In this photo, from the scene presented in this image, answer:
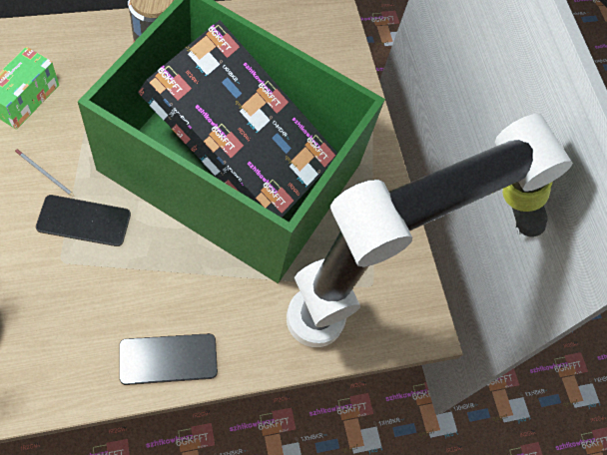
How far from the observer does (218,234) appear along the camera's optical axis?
1.249 meters

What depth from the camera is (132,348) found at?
1187 millimetres

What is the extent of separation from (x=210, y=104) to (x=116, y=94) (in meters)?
0.162

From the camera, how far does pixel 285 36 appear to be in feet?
4.974

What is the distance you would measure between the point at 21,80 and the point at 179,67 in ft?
1.089

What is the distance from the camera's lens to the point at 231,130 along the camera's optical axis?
120.1 centimetres

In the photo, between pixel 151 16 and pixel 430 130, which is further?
pixel 430 130

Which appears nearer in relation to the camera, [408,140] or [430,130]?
[430,130]

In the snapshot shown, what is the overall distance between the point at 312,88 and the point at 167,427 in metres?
0.978

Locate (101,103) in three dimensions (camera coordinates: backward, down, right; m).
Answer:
(-1.177, -0.204, -0.332)

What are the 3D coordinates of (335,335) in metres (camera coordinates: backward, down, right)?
(-1.216, 0.184, 0.055)

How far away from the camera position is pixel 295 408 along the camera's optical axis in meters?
1.849

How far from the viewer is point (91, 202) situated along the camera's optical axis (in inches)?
50.83

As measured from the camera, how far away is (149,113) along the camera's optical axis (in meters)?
1.370

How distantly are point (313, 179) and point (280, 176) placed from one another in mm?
66

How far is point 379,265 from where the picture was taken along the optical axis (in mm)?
1318

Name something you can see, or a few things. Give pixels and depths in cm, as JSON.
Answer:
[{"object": "pen", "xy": [44, 172], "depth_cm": 130.5}, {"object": "phone", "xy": [167, 358], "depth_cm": 118.8}, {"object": "box", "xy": [20, 88], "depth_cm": 129.6}]
